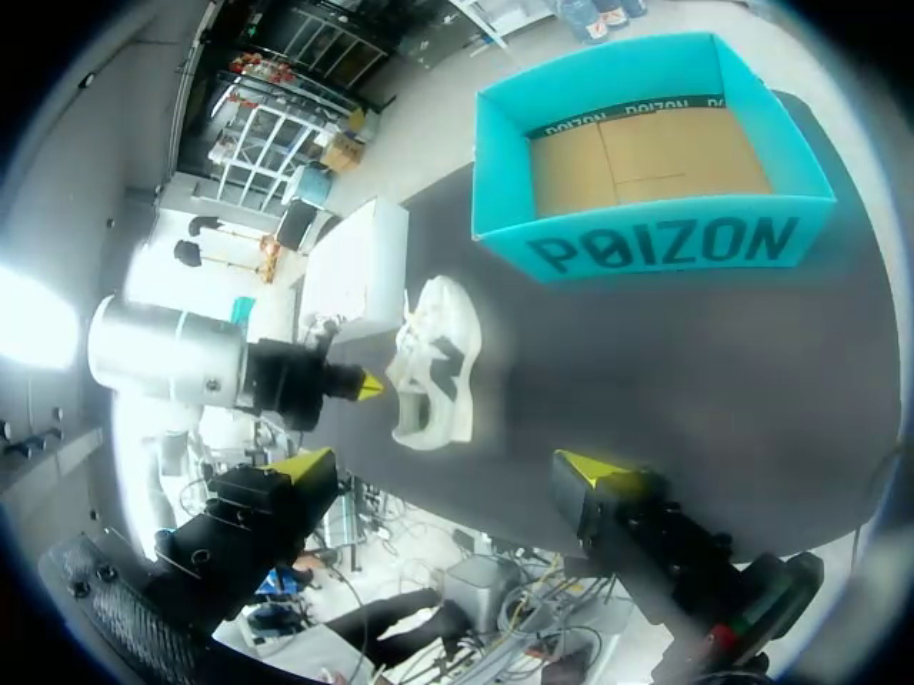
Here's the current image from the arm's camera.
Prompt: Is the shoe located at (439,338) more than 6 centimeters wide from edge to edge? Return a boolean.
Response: True

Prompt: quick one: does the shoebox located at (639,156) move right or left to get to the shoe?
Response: left

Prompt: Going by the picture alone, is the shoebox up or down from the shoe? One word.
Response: up

